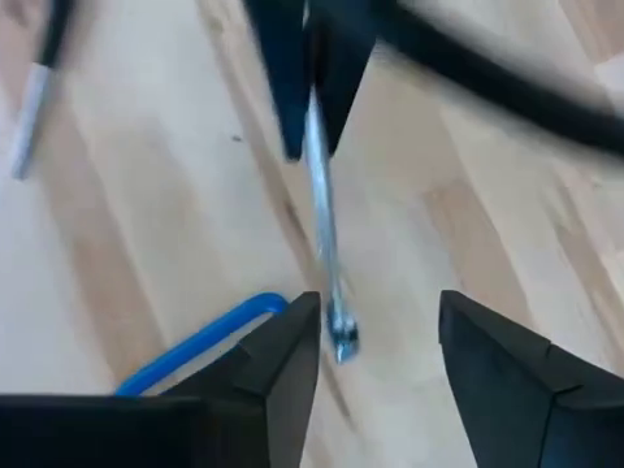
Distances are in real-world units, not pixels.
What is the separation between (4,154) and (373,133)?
0.636 feet

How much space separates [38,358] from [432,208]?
0.214m

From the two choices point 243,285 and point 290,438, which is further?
point 243,285

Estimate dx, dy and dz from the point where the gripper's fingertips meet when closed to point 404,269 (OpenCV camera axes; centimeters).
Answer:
(2.8, -0.2, 10.3)

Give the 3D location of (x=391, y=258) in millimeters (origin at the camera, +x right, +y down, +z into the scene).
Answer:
(41, 12, 213)

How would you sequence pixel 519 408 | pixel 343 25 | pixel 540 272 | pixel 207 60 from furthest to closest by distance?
pixel 207 60, pixel 540 272, pixel 343 25, pixel 519 408

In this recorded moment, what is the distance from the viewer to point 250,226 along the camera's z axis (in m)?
0.220

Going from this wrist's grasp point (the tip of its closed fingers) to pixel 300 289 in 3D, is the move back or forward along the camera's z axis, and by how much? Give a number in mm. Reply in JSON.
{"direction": "forward", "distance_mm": 106}

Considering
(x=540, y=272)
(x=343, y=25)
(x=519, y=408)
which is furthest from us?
(x=540, y=272)

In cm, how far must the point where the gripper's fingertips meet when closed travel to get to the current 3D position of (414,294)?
10.7

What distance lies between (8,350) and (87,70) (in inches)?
5.90

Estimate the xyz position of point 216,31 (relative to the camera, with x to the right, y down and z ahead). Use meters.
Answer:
(-0.051, -0.108, 0.231)

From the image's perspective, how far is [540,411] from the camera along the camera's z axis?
5.9 cm

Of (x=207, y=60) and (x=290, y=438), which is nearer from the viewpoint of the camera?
(x=290, y=438)

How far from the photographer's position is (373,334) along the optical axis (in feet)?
0.689

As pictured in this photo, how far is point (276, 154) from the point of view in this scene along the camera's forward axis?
0.222 m

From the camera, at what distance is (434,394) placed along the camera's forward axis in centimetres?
20.5

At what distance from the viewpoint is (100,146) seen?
0.754 feet

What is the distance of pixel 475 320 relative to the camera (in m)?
0.083

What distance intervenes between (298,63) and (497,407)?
0.278 feet

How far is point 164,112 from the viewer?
0.229 metres

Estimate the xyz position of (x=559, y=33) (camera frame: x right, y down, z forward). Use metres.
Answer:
(0.134, -0.109, 0.216)

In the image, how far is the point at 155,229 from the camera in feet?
0.733

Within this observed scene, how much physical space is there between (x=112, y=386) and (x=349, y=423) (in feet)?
0.393

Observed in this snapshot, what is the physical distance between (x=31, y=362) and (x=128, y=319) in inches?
2.07

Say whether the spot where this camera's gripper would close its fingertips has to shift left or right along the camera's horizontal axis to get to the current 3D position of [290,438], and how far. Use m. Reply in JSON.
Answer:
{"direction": "left", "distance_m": 0.023}

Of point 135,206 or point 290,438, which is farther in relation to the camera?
point 135,206
